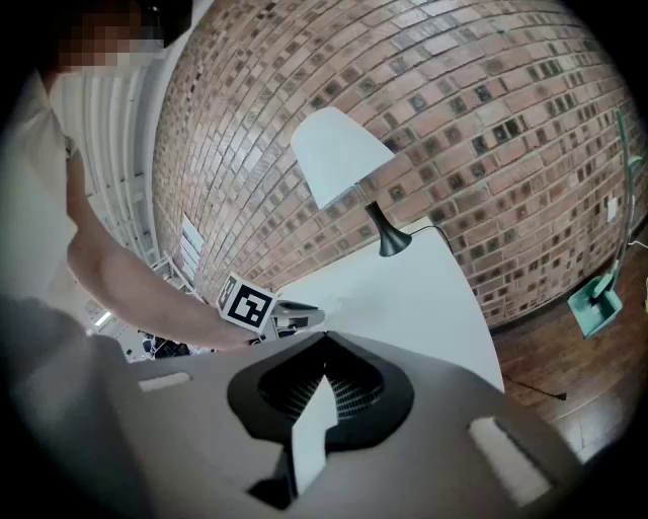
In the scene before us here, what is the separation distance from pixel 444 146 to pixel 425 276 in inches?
14.47

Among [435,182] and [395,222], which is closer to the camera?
[435,182]

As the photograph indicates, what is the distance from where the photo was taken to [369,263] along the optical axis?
0.423 meters

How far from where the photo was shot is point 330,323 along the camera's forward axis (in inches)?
12.05

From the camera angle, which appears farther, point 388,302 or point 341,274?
point 341,274

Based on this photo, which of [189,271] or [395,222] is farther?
[189,271]

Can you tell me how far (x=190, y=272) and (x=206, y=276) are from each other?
457 mm

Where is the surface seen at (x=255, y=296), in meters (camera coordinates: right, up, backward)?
(-0.102, -0.056, -0.208)

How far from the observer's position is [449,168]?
1.046 feet

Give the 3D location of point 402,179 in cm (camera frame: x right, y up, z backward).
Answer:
(22.2, 22.7, -38.8)

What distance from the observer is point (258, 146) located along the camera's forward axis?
1.566 ft

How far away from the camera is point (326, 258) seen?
64.2 cm

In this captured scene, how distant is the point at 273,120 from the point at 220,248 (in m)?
0.867

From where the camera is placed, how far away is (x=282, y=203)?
1.886 feet

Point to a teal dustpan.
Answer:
(598, 299)

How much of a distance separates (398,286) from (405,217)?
0.276m

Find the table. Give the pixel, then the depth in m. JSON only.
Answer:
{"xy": [424, 295], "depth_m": 0.208}

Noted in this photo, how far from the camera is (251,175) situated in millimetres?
556

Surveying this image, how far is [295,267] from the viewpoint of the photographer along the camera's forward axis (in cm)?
73.8
